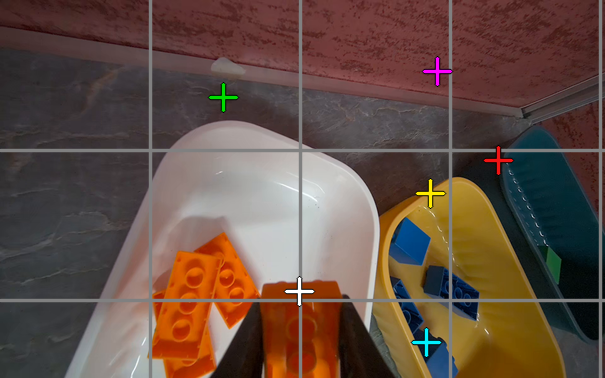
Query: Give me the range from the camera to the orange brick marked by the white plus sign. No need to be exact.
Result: That's 8 cm.
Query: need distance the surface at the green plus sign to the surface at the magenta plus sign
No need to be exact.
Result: Estimated: 30 cm.
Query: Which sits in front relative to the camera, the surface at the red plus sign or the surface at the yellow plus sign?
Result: The surface at the yellow plus sign is closer.
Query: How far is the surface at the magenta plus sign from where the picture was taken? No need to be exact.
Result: I'd estimate 30 cm.
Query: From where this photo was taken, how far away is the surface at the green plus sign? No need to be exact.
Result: About 22 cm.
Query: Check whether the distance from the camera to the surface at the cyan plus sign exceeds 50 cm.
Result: No
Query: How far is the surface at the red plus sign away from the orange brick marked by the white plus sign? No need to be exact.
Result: Around 31 cm, point to point.
